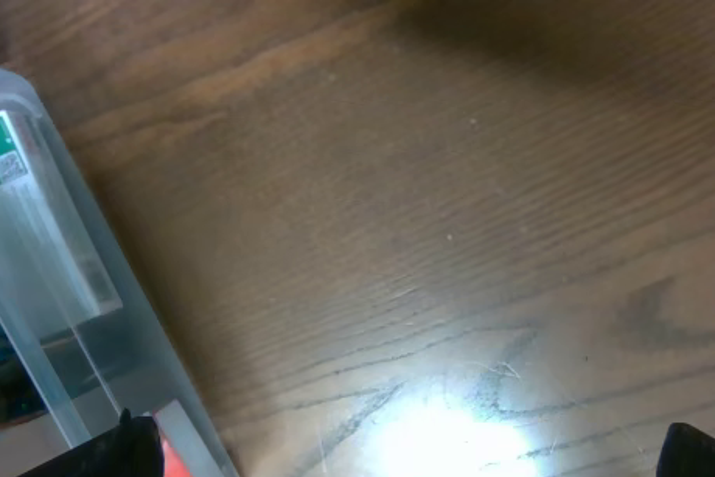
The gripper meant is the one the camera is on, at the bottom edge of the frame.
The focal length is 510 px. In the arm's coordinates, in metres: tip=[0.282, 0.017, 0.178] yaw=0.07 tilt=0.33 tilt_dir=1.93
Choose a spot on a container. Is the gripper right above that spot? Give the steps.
Container: pixel (11, 196)
Spot straight below the gripper: (443, 303)
Gap right in the picture: about -0.231 m
Gap up in the picture: about 0.058 m
Picture right, in the arm's axes = (cos(yaw), sin(yaw)) = (cos(0.07), sin(0.07)) = (0.998, 0.070)
Picture up, in the arm's axes = (-sin(yaw), cos(yaw)) = (-0.070, 0.998)
Move = gap right * picture right + gap up * picture up = -0.231 * (0.998, 0.070) + 0.058 * (-0.070, 0.998) = (-0.235, 0.042) m
New position = tip + move = (0.282, 0.017) + (-0.235, 0.042) = (0.047, 0.059) m
Distance to move = sqrt((-0.235)^2 + 0.042^2) = 0.239 m
Lined up (within 0.02 m)? 0.239 >= 0.02, so no
